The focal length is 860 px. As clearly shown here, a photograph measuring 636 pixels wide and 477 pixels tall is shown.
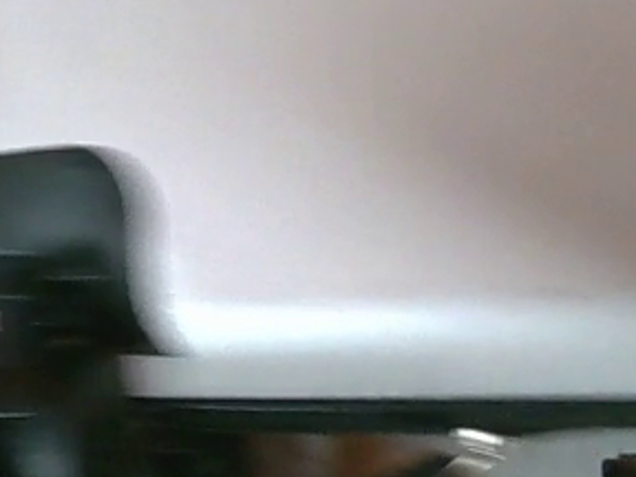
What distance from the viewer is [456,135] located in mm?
214

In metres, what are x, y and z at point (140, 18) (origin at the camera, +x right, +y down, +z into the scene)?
(-0.049, -0.060, 0.231)

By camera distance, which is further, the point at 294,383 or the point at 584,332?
the point at 294,383

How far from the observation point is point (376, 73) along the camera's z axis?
0.721ft

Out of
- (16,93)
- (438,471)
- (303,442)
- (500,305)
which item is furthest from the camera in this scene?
(303,442)

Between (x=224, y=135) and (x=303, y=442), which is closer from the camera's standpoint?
(x=224, y=135)

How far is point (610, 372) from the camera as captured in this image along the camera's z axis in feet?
0.768

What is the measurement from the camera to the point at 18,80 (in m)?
0.230

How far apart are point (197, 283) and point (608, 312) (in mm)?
97

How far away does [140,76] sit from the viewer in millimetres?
226

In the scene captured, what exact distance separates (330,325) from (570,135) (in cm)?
7.3

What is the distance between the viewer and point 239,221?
0.704 ft

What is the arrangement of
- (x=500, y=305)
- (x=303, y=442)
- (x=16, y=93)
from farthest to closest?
(x=303, y=442), (x=16, y=93), (x=500, y=305)

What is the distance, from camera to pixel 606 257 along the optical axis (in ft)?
0.670

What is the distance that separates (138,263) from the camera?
21.4cm

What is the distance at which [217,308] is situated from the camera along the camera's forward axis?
0.698 ft

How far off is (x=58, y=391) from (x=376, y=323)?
8.8cm

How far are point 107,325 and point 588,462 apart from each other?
0.265m

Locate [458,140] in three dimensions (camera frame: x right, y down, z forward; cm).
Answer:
(3.4, -2.4, 21.4)

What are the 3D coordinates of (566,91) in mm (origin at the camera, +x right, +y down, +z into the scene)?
(60, -36, 213)

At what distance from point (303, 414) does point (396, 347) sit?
0.068 meters

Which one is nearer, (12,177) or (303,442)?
(12,177)

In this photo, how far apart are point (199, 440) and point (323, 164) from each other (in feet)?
0.457
